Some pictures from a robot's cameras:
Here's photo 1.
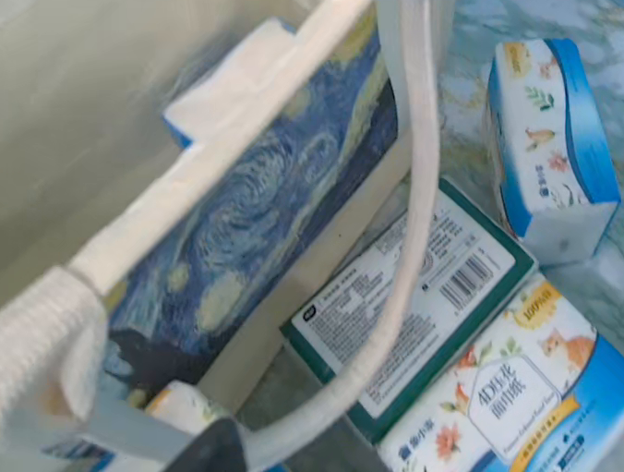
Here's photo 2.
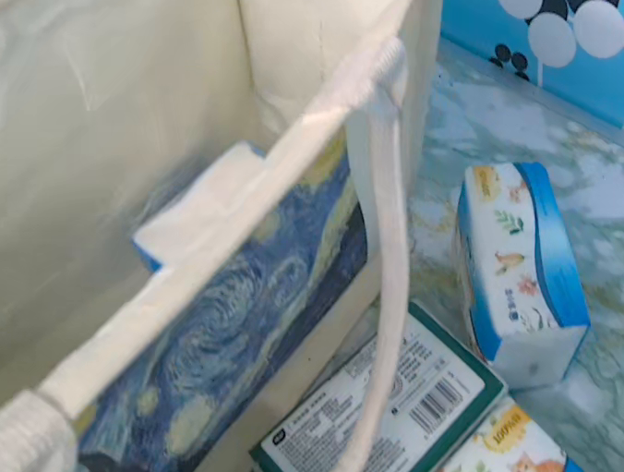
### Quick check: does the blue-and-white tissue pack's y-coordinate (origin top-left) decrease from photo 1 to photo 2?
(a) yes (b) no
b

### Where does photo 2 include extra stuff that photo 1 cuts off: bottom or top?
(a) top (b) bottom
a

